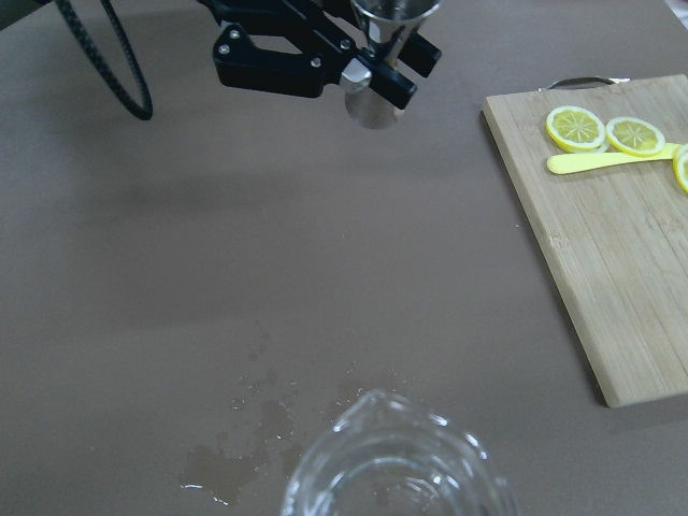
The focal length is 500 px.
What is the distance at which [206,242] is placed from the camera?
45.2 centimetres

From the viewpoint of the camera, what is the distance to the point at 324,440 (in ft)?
1.221

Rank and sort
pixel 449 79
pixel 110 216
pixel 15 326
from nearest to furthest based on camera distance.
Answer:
pixel 15 326 → pixel 110 216 → pixel 449 79

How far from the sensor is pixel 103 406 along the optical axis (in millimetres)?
378

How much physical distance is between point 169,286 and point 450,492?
0.915 feet

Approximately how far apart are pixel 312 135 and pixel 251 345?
0.233m

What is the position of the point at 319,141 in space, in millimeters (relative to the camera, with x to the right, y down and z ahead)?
(-27, -120, 517)

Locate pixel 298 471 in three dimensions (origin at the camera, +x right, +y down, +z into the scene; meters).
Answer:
(-0.034, 0.156, 0.361)

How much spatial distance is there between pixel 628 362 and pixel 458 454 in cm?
15.4

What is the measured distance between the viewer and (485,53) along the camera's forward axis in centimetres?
59.2

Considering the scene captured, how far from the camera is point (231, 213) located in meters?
0.469

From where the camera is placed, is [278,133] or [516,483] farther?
[278,133]

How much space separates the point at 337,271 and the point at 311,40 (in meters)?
0.219

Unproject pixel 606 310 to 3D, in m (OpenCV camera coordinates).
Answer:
(0.217, 0.045, 0.413)

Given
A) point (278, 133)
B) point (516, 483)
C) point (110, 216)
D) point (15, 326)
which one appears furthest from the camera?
point (278, 133)

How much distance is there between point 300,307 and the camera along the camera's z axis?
0.424 metres

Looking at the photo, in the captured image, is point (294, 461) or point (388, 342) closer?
point (294, 461)

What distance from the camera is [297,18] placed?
264mm

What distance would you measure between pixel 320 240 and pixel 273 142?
0.128 metres

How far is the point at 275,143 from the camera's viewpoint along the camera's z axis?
0.513m

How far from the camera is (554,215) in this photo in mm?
458

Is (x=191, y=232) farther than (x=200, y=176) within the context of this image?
No

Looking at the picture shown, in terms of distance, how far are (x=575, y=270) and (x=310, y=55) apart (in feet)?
0.978
